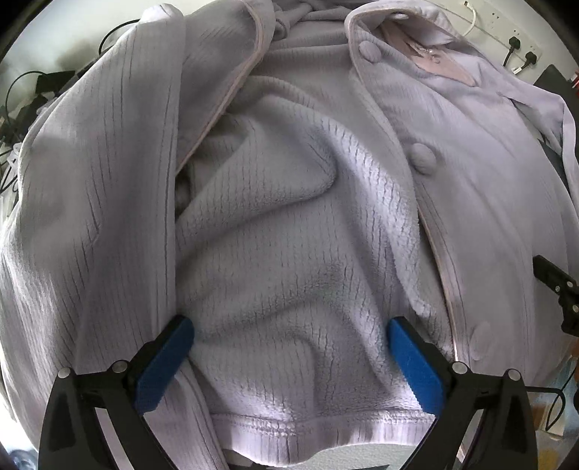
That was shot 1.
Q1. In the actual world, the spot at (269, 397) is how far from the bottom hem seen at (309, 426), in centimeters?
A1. 2.9 cm

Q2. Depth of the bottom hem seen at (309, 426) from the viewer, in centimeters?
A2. 8.4 cm

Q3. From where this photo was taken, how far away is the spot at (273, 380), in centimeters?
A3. 8.6 cm

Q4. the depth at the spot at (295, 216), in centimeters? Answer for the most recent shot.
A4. 10.7 cm

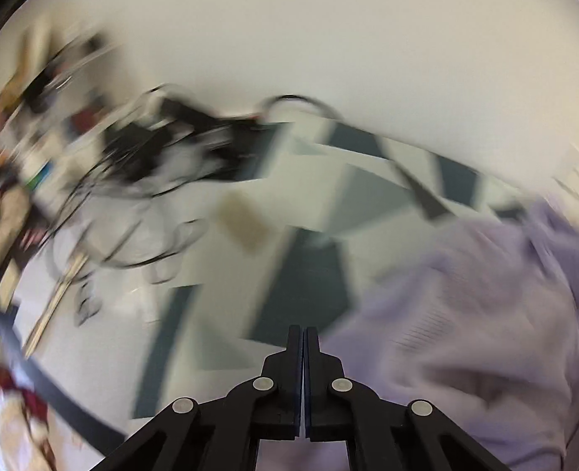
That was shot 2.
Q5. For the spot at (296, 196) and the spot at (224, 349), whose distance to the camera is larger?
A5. The spot at (296, 196)

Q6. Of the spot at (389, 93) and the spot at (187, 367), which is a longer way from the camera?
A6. The spot at (389, 93)

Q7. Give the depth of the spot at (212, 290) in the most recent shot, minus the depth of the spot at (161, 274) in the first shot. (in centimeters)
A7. 15.3 cm

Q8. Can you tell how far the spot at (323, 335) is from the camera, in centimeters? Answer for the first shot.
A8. 9.4 cm

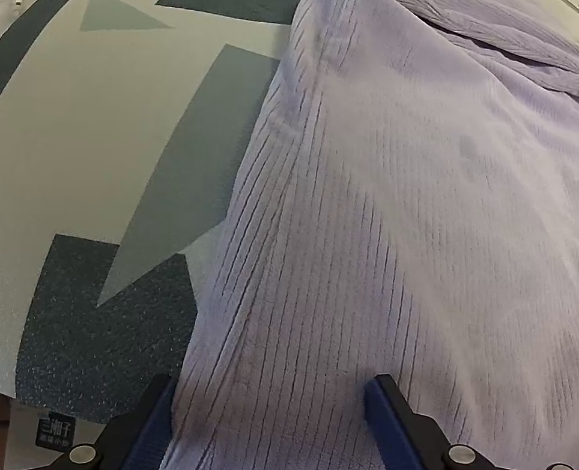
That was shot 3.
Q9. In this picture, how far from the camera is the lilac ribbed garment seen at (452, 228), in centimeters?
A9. 14.0 cm

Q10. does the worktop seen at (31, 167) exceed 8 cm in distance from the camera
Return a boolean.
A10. True

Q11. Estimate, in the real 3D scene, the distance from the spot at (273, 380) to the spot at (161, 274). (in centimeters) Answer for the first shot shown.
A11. 6.7 cm

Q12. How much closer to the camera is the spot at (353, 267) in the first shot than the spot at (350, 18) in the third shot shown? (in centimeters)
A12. 6.3 cm

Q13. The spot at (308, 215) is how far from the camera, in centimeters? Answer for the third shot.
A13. 12.3 cm

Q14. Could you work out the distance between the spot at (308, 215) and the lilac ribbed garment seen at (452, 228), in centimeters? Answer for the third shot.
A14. 6.2 cm

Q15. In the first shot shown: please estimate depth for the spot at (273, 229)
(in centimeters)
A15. 10.5 cm

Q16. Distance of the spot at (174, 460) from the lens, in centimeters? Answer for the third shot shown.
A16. 9.1 cm

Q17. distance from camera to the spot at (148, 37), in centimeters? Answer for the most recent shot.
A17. 16.2 cm

